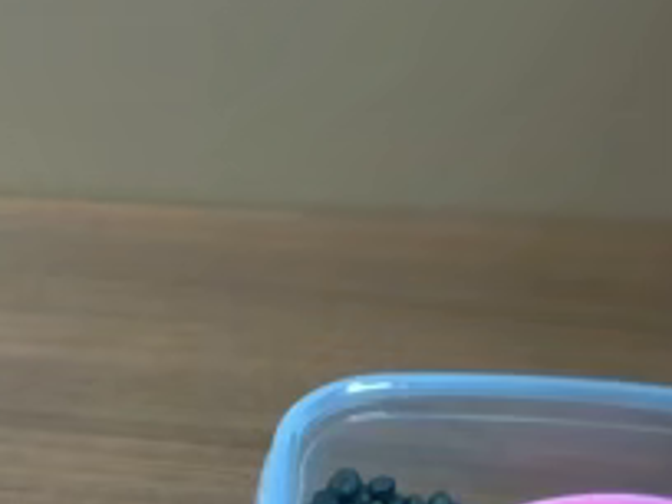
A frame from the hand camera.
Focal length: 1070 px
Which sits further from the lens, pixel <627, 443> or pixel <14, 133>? pixel <14, 133>
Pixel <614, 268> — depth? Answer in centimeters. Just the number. 58.8
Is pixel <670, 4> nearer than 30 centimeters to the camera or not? nope
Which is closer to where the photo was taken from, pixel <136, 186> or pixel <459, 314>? pixel <459, 314>
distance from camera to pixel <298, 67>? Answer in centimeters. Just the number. 60.1
